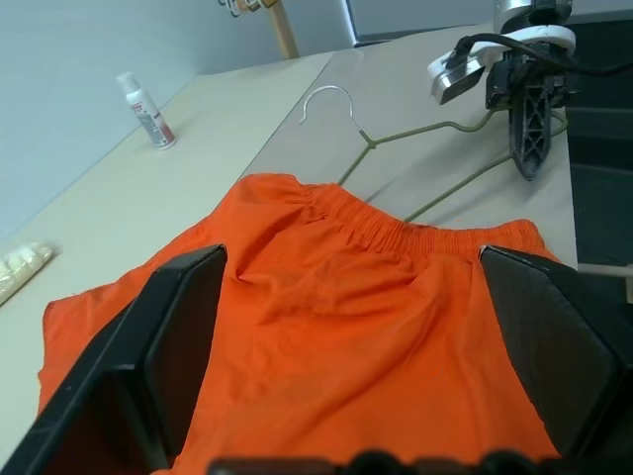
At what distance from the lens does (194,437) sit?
26.3cm

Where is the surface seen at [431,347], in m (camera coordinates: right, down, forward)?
(0.081, 0.074, 0.260)

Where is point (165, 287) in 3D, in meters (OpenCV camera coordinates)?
(-0.028, 0.009, 0.075)

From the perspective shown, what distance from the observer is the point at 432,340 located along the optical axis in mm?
263

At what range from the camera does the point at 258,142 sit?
0.60 meters

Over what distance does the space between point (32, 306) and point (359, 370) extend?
42.2cm

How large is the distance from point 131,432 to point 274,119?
0.62 meters

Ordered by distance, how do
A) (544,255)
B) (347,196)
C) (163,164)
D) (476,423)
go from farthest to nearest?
(163,164) → (347,196) → (544,255) → (476,423)

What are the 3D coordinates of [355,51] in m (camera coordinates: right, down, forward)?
(0.087, -0.368, 0.765)

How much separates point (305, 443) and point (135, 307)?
20.6cm

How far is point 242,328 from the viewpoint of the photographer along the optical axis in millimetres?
318

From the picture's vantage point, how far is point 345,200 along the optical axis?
14.62 inches

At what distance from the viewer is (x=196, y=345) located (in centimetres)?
8.1

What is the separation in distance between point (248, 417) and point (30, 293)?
0.39 meters

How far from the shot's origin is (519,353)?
87 millimetres

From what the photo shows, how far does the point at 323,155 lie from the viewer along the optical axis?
0.51 metres

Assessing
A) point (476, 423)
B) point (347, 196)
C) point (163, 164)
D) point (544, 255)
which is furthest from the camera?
point (163, 164)

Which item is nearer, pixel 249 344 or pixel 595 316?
pixel 595 316

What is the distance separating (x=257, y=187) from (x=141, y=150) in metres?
0.42

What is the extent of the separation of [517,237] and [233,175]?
37.4 centimetres

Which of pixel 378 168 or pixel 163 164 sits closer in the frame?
pixel 378 168

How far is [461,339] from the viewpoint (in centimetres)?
25.5
